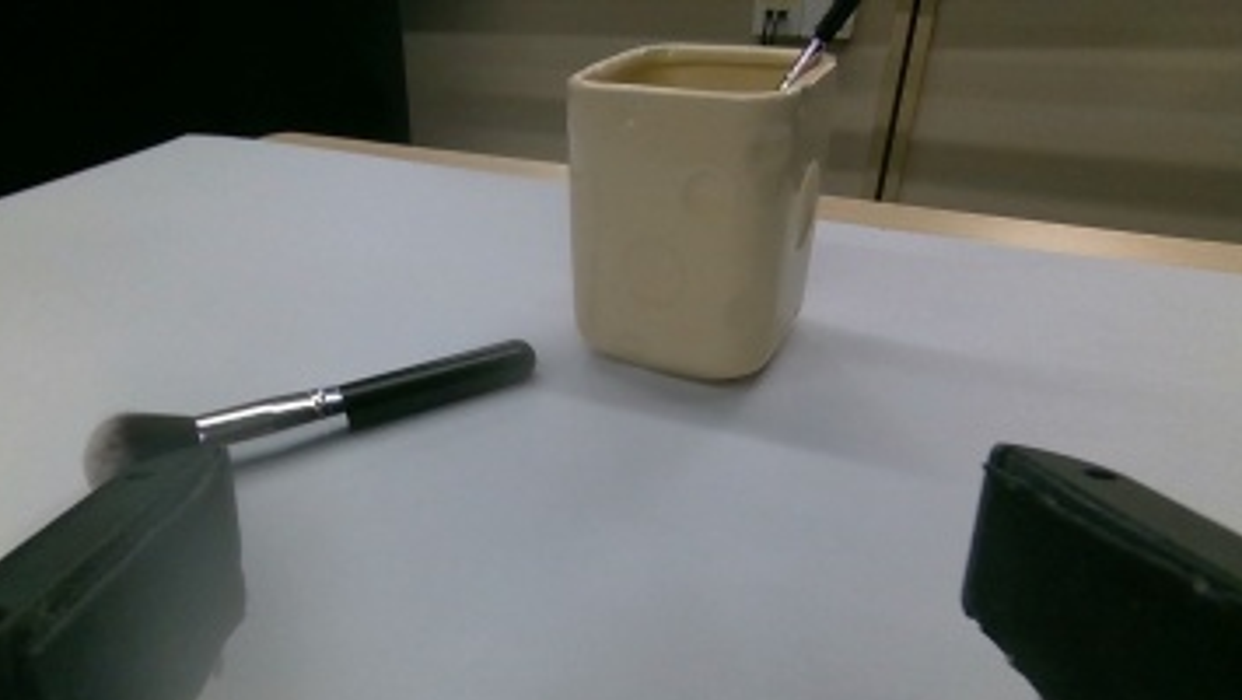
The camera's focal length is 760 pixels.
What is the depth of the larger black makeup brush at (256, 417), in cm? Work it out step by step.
Physical size ≈ 16.0 cm
Edge pixels: (85, 454), (534, 360)
Apparent size = √((534 − 85)² + (454 − 360)²) = 459 px
Distance from the camera = focal length × physical size ÷ apparent size = 760 × 16.0 ÷ 459 = 26.5 cm
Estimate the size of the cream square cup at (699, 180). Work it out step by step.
Physical size ≈ 13.3 cm
Edge pixels: (699, 47), (699, 376)
Apparent size = 376 − 47 = 329 px
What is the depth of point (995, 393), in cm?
27.9
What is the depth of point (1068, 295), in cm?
33.8
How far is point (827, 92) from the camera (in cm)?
26.3
